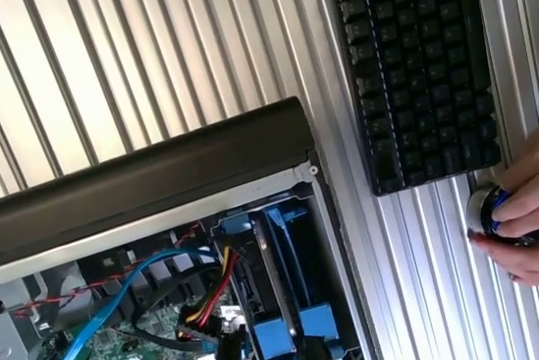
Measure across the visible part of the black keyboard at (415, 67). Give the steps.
Physical span ≈ 11.9 cm
Endpoints: (352, 79), (485, 54)
Span in pixels = √((485 - 352)² + (79 - 54)²) = 135 px
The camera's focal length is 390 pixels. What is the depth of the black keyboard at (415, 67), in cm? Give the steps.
Depth = focal length × physical span / span in pixels = 390 × 11.9 / 135 = 34.4 cm
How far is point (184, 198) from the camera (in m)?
0.225
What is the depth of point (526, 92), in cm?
38.2
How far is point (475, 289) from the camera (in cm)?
42.2
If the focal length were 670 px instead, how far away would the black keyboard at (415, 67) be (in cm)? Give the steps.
Depth = focal length × physical span / span in pixels = 670 × 11.9 / 135 = 59.1 cm
